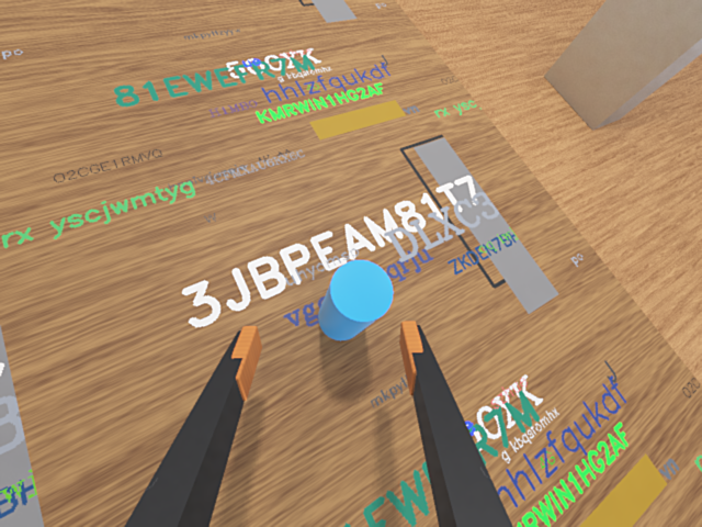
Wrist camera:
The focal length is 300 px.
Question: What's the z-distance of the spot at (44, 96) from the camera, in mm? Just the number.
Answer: 219

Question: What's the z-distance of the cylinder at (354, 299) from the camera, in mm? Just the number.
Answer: 140

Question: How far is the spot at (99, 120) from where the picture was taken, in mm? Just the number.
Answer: 220

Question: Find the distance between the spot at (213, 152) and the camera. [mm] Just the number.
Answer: 228

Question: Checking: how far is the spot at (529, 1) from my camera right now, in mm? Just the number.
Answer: 2014

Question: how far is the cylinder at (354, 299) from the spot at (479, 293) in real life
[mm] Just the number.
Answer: 128

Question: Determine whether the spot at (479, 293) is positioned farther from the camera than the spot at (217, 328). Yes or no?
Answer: yes

